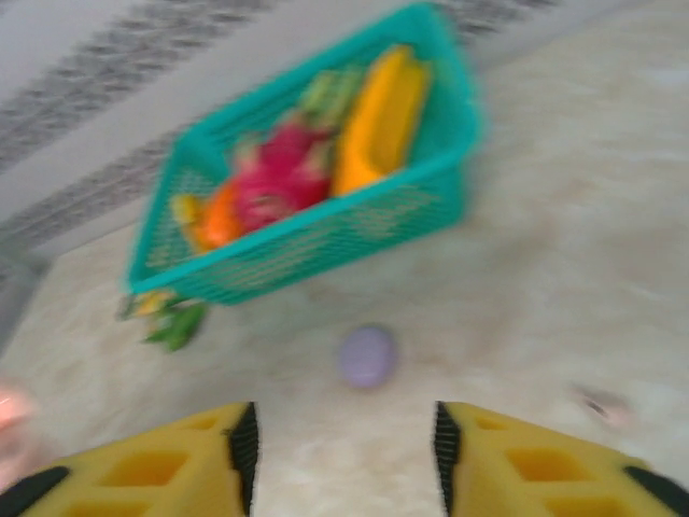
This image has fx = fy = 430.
The width across the small lilac round case works out to 4.7cm.
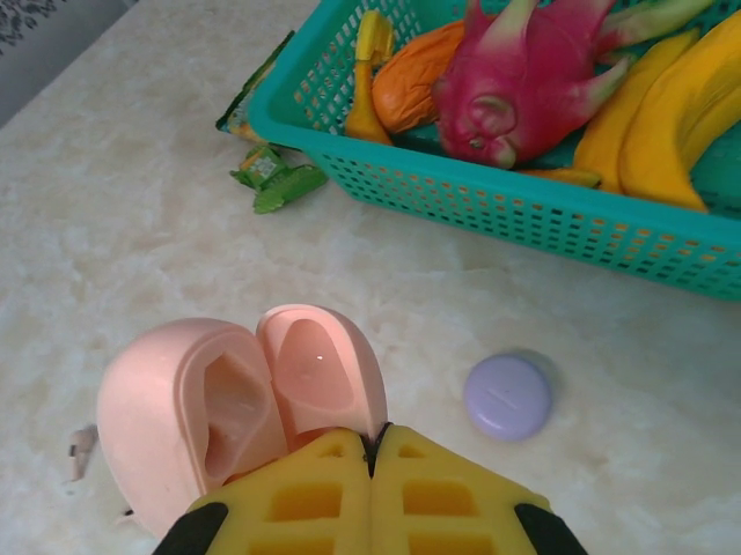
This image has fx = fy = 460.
The width across the lilac case seen at x=510, y=398 works out to 4.9cm.
